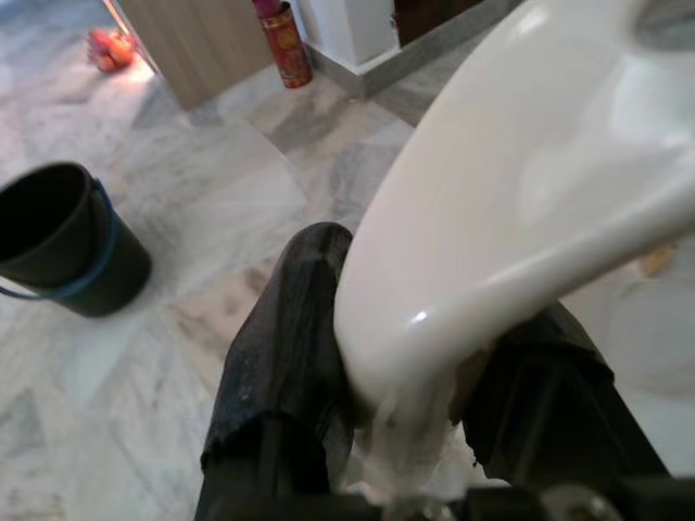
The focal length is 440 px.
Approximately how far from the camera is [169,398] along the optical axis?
0.90 metres

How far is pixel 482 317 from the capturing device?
7.0 cm

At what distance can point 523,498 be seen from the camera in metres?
0.06

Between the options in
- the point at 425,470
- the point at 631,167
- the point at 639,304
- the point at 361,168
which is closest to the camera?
the point at 631,167

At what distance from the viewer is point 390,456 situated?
7.8 cm

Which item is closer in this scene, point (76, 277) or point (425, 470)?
point (425, 470)

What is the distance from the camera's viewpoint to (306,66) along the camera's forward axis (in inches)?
56.58

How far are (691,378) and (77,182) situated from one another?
1331mm

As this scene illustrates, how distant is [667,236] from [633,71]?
0.075 ft

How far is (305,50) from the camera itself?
1.46 meters

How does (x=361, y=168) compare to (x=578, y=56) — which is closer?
(x=578, y=56)

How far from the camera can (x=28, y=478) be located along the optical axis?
34.67 inches

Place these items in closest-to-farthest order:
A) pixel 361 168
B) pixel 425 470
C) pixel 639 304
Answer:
pixel 425 470 → pixel 639 304 → pixel 361 168

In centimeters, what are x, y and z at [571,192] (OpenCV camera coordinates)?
(3.2, -0.9, 6.3)

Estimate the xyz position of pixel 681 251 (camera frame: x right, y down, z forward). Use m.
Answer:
(0.663, -0.003, 0.868)

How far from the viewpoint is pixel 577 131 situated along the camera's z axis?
0.06 m

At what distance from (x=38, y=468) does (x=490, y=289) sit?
1131 millimetres

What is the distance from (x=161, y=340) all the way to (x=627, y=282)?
3.258 feet

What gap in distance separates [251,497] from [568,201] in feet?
0.21

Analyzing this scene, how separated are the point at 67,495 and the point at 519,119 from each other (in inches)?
42.31

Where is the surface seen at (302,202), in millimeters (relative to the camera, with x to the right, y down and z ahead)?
(-119, -132, 1145)

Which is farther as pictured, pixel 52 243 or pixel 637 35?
pixel 52 243

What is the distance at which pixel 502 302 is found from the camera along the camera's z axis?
0.07m
